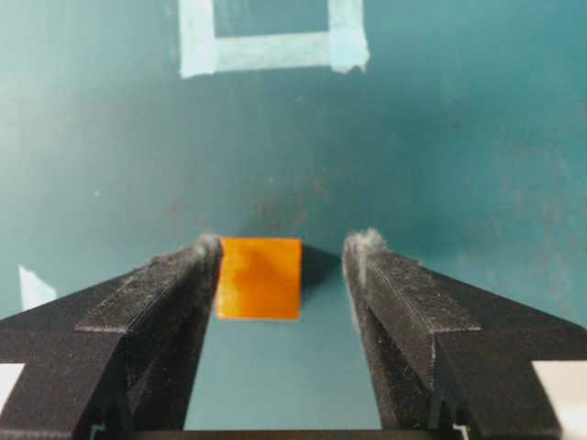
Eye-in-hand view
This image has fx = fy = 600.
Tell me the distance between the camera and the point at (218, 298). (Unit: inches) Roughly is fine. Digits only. 7
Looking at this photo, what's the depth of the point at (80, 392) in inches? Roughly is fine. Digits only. 3
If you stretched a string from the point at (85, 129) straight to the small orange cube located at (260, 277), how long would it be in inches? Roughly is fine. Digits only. 3
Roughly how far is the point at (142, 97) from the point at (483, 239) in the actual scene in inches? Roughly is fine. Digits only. 5
